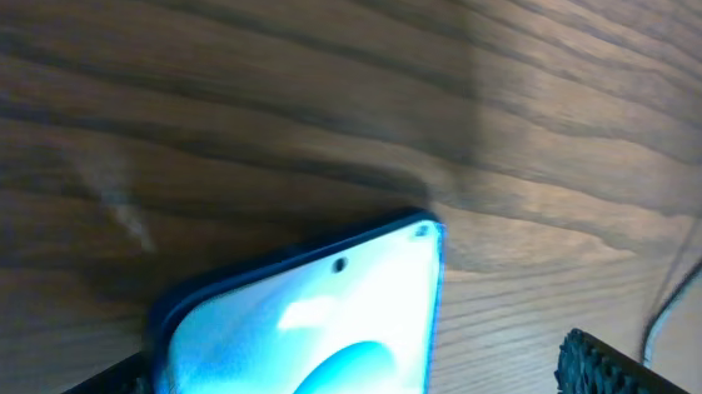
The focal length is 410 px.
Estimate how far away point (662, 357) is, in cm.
25.5
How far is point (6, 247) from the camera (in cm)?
7.2
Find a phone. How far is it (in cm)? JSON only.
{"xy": [290, 334], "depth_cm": 8.6}
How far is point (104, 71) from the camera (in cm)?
7.2
